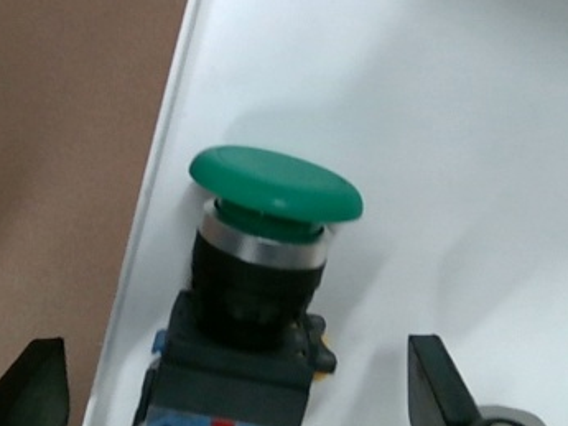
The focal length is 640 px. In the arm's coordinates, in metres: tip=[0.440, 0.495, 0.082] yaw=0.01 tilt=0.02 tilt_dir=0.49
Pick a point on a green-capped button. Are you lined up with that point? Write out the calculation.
Green-capped button: pixel (280, 196)
Spot straight below the gripper: (236, 352)
Offset right in the picture ~ 0.011 m
Offset up in the picture ~ 0.047 m
Picture right, in the arm's axes = (cos(yaw), sin(yaw)) = (cos(0.01), sin(0.01)) = (1.000, 0.010)
Picture up, in the arm's axes = (-sin(yaw), cos(yaw)) = (-0.010, 1.000)
Move = offset right * picture right + offset up * picture up = 0.011 * (1.000, 0.010) + 0.047 * (-0.010, 1.000) = (0.011, 0.047) m
Goal = tip + move = (0.440, 0.495) + (0.011, 0.047) = (0.451, 0.542) m
Length of the move = sqrt(0.011**2 + 0.047**2) = 0.048 m
Lined up (within 0.02 m)? 0.048 >= 0.02, so no
